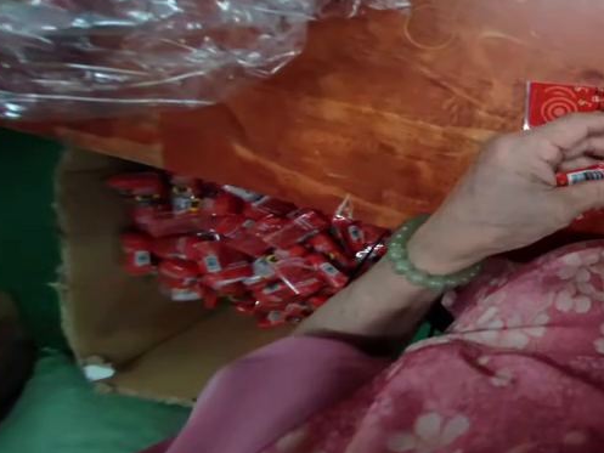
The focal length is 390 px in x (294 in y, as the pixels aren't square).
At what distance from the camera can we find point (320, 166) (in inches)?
12.52

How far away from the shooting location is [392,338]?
0.285 meters

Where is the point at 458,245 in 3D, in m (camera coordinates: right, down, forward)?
(0.060, 0.014, 0.189)

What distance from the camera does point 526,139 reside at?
161 millimetres

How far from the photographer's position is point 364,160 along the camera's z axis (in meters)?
0.299

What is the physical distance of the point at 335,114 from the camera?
0.289m

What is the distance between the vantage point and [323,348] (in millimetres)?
246

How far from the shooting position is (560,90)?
197mm

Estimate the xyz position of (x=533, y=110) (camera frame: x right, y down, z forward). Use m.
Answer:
(0.115, -0.092, 0.212)

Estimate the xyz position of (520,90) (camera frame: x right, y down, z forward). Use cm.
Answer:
(10.8, -11.0, 21.8)

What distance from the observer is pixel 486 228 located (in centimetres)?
17.6

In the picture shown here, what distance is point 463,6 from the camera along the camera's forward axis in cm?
21.4
